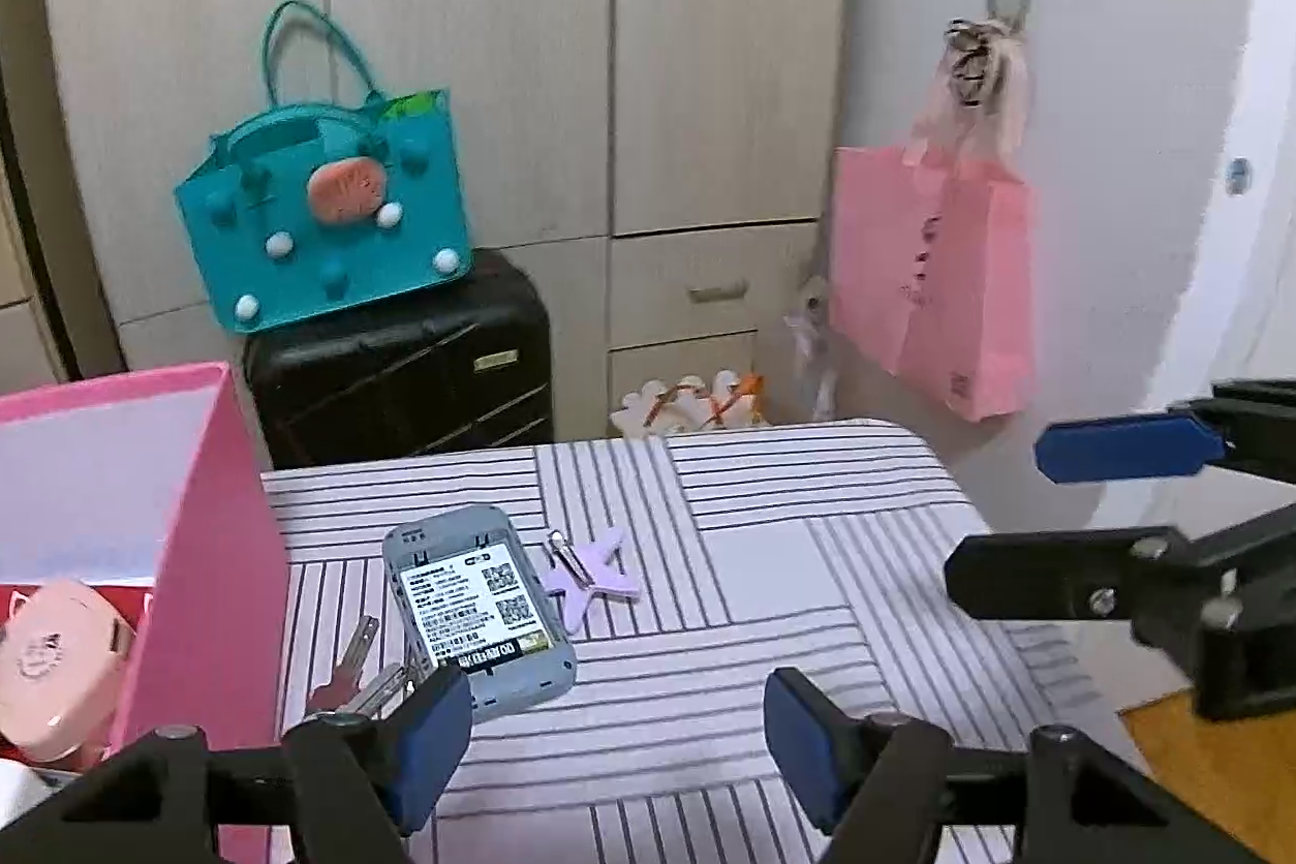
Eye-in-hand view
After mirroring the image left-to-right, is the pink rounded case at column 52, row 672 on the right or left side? right
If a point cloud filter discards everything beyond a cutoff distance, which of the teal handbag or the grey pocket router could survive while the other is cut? the grey pocket router
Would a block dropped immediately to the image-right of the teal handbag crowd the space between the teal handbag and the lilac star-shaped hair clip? yes
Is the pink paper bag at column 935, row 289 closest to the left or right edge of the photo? right
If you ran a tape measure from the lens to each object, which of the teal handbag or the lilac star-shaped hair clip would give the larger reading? the teal handbag
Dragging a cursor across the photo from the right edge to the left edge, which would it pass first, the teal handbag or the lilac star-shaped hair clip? the lilac star-shaped hair clip
